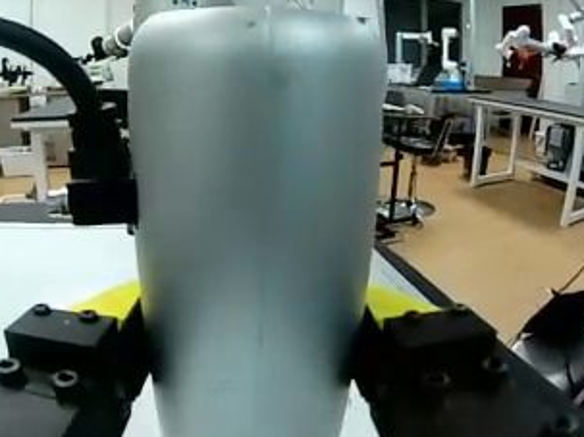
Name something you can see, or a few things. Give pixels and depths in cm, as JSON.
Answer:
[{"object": "probe", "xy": [253, 264], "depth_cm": 7.4}]

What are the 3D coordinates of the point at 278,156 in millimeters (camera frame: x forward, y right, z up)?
(68, -2, 10)

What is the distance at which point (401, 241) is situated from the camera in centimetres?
232.2

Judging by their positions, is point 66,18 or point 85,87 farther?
point 66,18

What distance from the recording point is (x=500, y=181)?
339.0 centimetres

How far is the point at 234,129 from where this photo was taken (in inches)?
2.60

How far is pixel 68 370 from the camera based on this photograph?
0.07 meters

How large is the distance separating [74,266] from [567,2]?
6.23 metres

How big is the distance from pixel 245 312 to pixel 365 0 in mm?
5482

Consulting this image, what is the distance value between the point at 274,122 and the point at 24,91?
13.879 feet

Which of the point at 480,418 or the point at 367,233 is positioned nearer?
the point at 480,418

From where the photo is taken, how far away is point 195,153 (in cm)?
6.8

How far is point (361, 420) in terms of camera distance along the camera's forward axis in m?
0.26

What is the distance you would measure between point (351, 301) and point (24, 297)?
15.55 inches

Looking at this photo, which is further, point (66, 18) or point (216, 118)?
point (66, 18)

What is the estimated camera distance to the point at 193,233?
0.241 ft

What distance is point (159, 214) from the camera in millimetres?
76

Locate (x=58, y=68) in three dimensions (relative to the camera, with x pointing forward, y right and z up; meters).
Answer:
(0.073, -0.050, 0.031)
